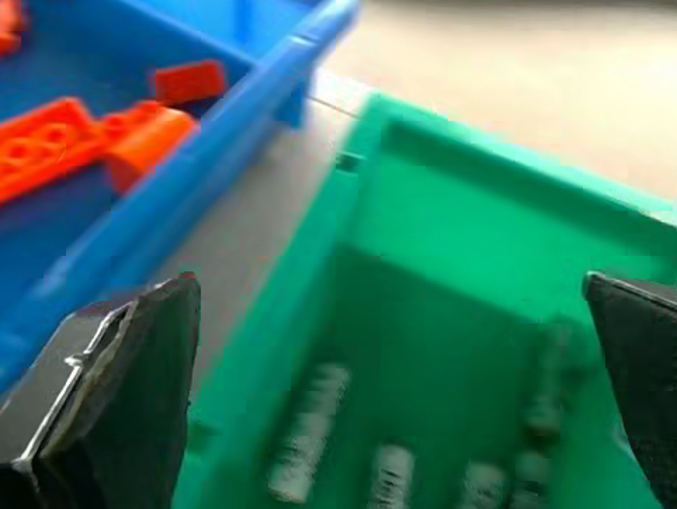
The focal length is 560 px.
From the camera's viewpoint, the farther of pixel 649,398 and pixel 526,362 is pixel 526,362.
In the comparison between pixel 651,429 and pixel 416,290, the closer to the camera is pixel 651,429.
The difference in camera distance, pixel 332,116 minus pixel 632,213, is 4 in.
The distance between the lens and pixel 330,370 is 8 in.
The distance from pixel 416,290 to pixel 649,398 is 5 in.
